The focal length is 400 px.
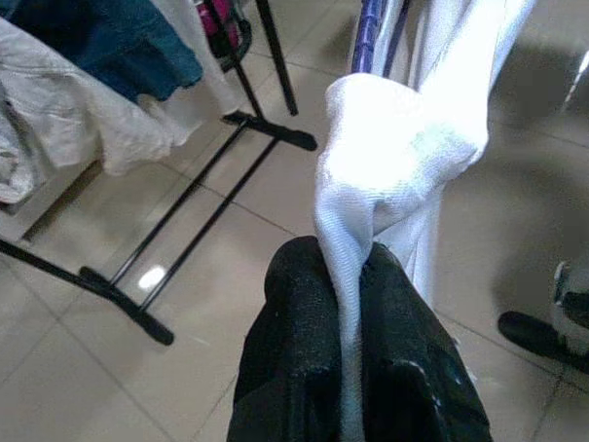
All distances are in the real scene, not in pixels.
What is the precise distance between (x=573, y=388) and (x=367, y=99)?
2.898 ft

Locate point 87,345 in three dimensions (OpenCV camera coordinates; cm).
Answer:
(-51.1, 30.7, 97.5)

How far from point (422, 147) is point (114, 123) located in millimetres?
703

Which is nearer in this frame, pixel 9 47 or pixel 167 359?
pixel 9 47

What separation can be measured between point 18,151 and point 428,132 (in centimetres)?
68.2

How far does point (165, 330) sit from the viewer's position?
93.6 centimetres

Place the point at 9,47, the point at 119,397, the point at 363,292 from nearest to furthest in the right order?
the point at 363,292 → the point at 9,47 → the point at 119,397

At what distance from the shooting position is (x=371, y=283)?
2.70 inches

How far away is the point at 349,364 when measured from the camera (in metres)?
0.064

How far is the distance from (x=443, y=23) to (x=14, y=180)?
2.285 ft

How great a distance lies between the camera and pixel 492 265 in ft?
2.812

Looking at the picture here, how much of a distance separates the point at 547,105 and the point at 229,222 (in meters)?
0.887

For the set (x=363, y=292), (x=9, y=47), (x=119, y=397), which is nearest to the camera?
(x=363, y=292)

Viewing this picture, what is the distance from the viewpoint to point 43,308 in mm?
1057

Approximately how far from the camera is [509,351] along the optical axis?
773mm

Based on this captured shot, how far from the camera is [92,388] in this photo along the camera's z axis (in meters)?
0.922

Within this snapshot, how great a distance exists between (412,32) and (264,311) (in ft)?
0.316

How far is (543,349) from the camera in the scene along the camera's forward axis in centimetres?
73.5

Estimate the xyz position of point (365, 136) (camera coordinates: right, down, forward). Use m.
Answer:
(0.014, -0.016, 0.075)

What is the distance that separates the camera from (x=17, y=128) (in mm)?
624

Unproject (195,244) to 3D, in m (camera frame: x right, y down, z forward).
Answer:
(-0.259, 0.065, 1.036)

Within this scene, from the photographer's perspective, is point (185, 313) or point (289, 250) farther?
point (185, 313)
